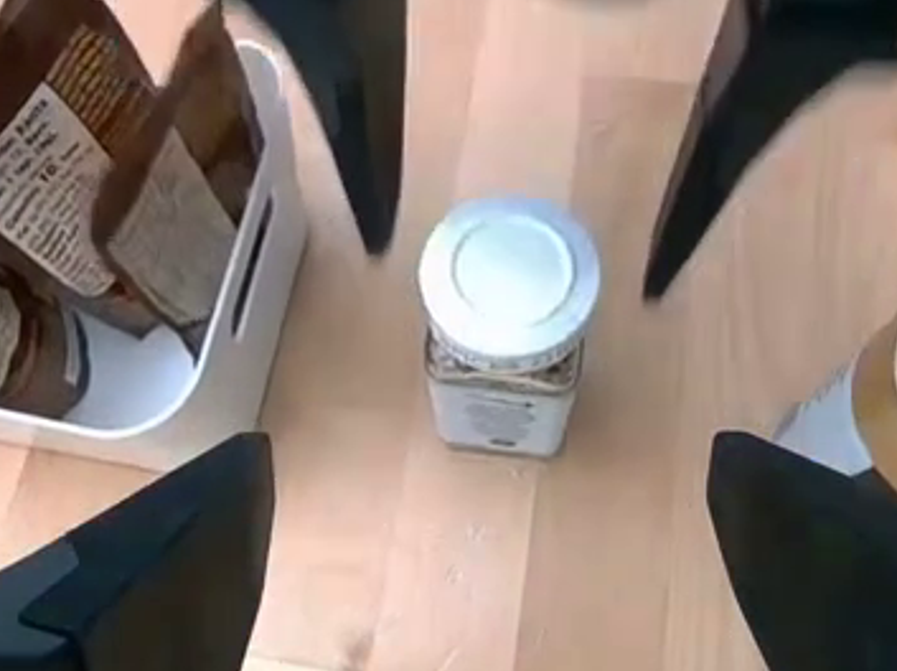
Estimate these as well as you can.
### Check: the white tray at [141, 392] lies to the left of the end effector? Format: JSON
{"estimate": true}

### Quick check: fingertips to the white-topped jar at [509, 257], along the approach axis, how far, in centimetres? Format: JSON
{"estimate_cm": 10.0}

### If you want to line up with the white-topped jar at [509, 257], is it a left or a right move? Format: JSON
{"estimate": "right"}

### tcp to the white tray along the approach axis, how far
Use centimetres. Format: JSON
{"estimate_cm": 18.5}

### vertical offset, wrist-cam image, gripper line to the white-topped jar at [509, 257]
Use centimetres. Format: JSON Positive means down.
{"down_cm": -0.5}

